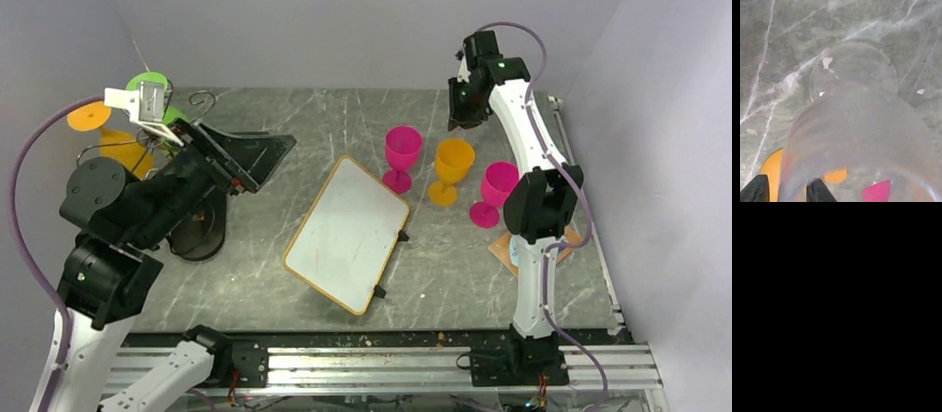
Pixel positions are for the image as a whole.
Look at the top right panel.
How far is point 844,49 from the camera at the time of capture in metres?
0.28

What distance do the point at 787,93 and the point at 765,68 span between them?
2.6cm

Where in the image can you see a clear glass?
(859,150)

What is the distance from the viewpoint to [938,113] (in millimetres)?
293

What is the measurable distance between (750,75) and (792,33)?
0.159ft

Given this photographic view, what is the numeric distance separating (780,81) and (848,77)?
0.05 m

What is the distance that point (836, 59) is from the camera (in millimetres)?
281

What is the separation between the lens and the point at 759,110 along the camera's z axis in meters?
0.29

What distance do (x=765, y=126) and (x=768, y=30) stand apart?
7.8cm

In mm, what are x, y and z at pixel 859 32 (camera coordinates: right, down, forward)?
(13, -51, 276)

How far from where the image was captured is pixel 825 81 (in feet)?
0.94

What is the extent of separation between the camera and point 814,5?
27.1 cm

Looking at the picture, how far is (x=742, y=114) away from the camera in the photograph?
293mm

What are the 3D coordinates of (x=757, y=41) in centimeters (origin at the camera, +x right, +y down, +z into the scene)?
(-6.5, -4.6, 27.8)

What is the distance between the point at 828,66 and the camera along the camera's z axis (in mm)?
283
